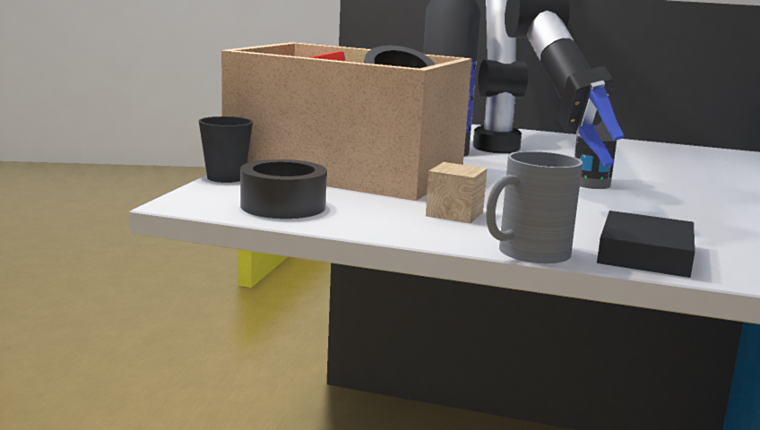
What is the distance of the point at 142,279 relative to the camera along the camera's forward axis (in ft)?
8.133

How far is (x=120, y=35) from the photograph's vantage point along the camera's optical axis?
12.057ft

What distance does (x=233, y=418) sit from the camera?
174.3cm

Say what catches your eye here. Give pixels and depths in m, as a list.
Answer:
- cup (225, 146): 1.096 m
- box (647, 244): 0.851 m

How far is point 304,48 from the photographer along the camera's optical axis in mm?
1298

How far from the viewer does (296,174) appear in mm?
1046

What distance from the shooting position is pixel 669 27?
1513mm

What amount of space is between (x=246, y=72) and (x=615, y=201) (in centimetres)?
53.8

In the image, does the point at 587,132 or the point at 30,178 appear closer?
the point at 587,132

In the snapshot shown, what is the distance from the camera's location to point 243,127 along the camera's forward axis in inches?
43.20

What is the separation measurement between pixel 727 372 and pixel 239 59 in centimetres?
116.0

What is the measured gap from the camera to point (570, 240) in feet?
2.867

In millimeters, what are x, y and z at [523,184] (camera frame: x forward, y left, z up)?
(850, -149, 32)

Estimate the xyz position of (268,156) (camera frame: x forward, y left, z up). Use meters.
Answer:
(1.150, 0.156, 0.082)

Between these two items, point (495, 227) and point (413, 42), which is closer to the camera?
point (495, 227)

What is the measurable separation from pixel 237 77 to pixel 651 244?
60.1 centimetres

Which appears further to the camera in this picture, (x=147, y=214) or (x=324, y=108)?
(x=324, y=108)

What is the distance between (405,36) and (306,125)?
0.602 metres
